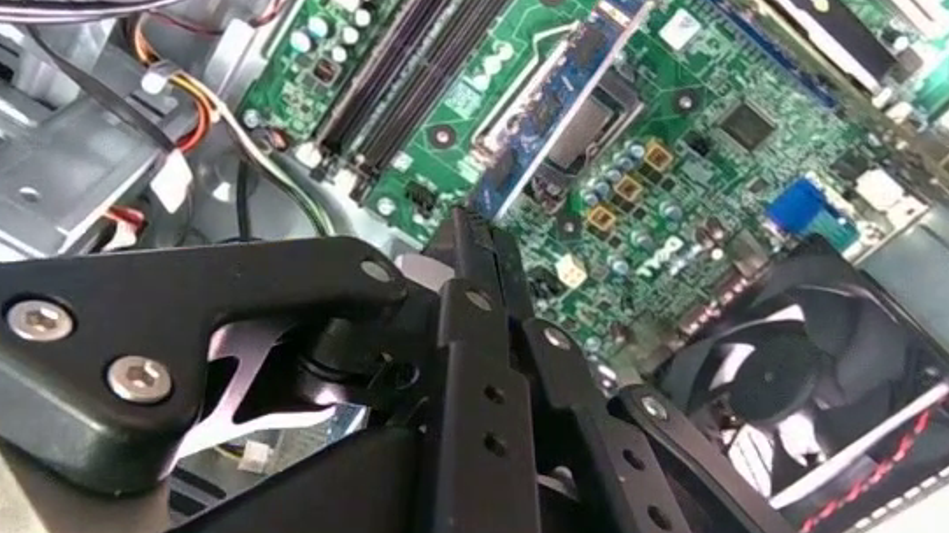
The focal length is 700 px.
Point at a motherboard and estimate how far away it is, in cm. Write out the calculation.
Pixel: (670, 79)
Edges: (248, 127), (937, 127)
Size in pixels = 937 - 248 = 689 px
Physical size ~ 26.6 cm
Distance = focal length * physical size / size in pixels = 700 * 26.6 / 689 = 27.0 cm
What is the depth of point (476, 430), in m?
0.086
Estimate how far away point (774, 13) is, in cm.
21.2
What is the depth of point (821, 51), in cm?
21.7
